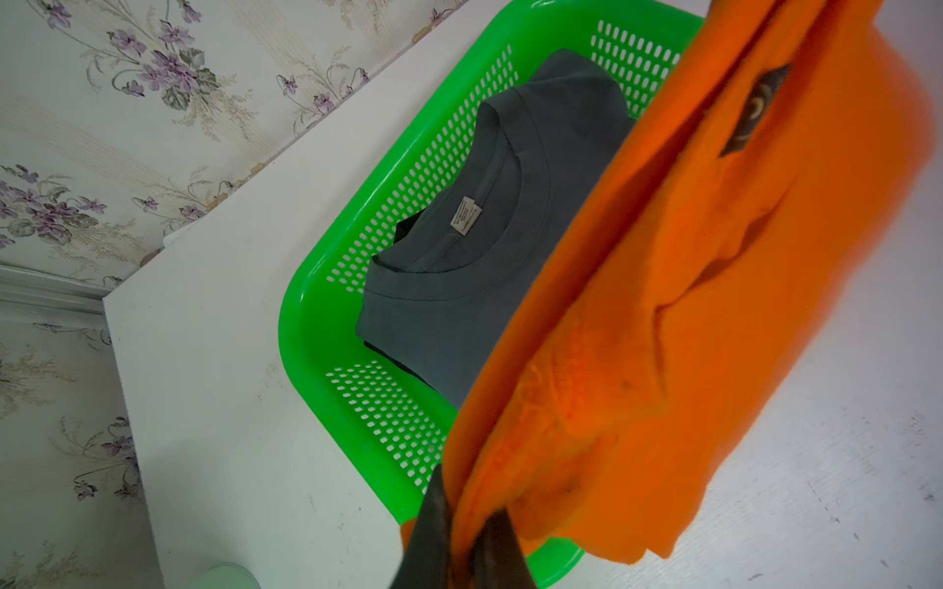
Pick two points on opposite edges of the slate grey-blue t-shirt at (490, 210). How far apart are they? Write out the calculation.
Physical span ≈ 28.8 cm
Opposite edges: (397, 363), (584, 58)
Span in pixels = √((584 - 397)² + (363 - 58)²) = 358 px
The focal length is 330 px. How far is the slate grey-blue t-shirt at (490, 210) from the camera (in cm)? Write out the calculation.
Depth = focal length · physical span / span in pixels = 330 · 28.8 / 358 = 26.5 cm
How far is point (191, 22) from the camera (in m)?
0.321
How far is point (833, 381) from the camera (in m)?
0.247
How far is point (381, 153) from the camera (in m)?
0.392
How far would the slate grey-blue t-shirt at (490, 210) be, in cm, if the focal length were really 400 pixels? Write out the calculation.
Depth = focal length · physical span / span in pixels = 400 · 28.8 / 358 = 32.2 cm
